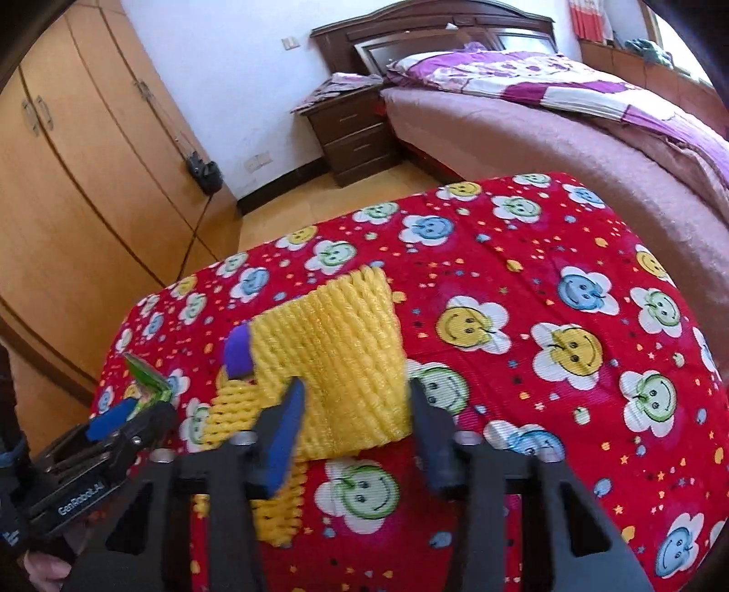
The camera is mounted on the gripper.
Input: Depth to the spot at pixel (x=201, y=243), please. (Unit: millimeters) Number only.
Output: 1026
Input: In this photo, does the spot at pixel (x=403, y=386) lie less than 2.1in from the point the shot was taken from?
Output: No
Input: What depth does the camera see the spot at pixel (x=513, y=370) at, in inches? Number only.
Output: 4.5
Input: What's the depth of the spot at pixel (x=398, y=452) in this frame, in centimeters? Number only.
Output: 11.2
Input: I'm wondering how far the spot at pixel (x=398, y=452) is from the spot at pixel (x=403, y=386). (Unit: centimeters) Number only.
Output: 3.2
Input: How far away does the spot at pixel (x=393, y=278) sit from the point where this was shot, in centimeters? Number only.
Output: 17.5
